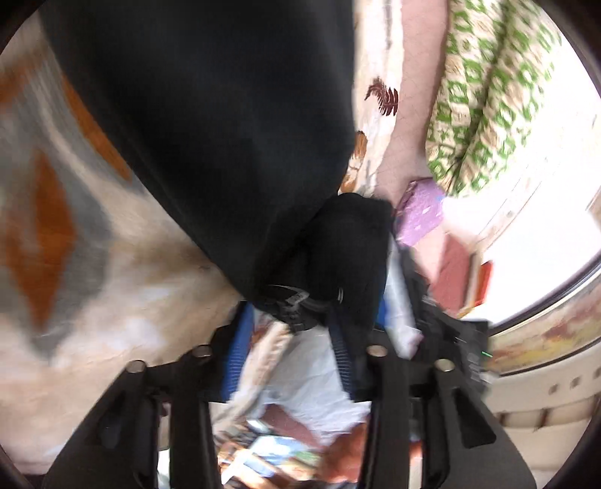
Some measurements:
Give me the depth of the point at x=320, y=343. around 48.6 cm
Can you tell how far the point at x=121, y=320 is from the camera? around 7.7 cm
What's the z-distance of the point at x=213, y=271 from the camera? around 13.2 cm
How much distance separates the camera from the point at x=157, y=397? around 6.1 cm
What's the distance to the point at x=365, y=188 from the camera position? around 48.3 cm
